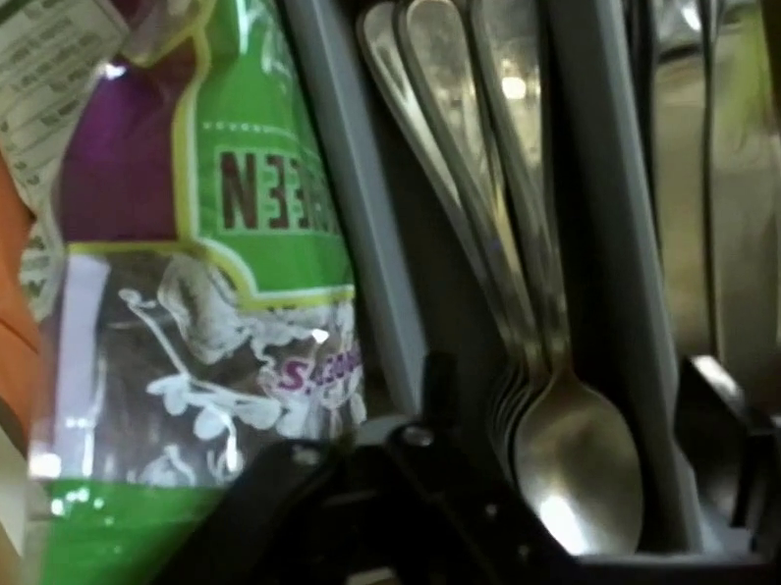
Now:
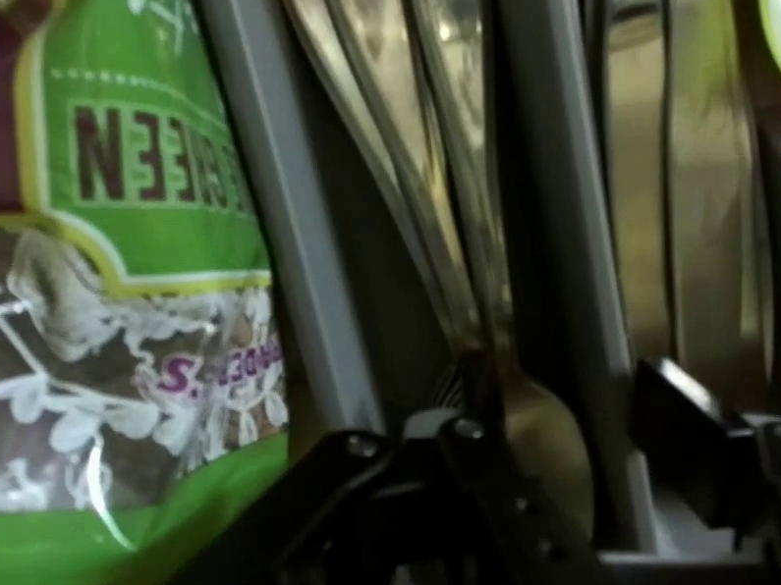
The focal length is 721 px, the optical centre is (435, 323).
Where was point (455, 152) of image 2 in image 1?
[514, 177]
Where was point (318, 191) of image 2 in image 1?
[391, 214]
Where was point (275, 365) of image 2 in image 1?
[357, 369]
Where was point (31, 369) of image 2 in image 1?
[177, 370]
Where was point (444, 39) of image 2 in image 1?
[505, 78]
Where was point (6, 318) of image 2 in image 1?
[160, 327]
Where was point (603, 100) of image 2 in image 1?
[651, 132]
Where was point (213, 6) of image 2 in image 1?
[309, 55]
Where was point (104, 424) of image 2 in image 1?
[236, 416]
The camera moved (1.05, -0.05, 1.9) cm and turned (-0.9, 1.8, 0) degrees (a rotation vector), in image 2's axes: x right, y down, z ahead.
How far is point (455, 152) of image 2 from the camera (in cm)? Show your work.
In image 1: (514, 177)
Lens distortion: small
With the camera's turn undone = (514, 177) rotated by (0.9, -1.8, 0) degrees = (491, 166)
Parallax in x = 491 - 455 = 36 px
Pixels from centre = 491 - 435 = 56 px
Depth = (focal length * move right - pixels from centre * move ahead) / parallax = (721 * 1.05 - 56 * 1.9) / 36 = (757.05 - 106.4) / 36 = 650.65 / 36 = 18.1 cm
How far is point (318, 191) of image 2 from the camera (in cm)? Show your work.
In image 1: (391, 214)
Lens distortion: small
With the camera's turn undone = (391, 214) rotated by (0.9, -1.8, 0) degrees = (368, 202)
Parallax in x = 368 - 318 = 50 px
Pixels from centre = 368 - 435 = -67 px
Depth = (focal length * move right - pixels from centre * move ahead) / parallax = (721 * 1.05 - (-67) * 1.9) / 50 = (757.05 - (-127.3)) / 50 = 884.35 / 50 = 17.7 cm
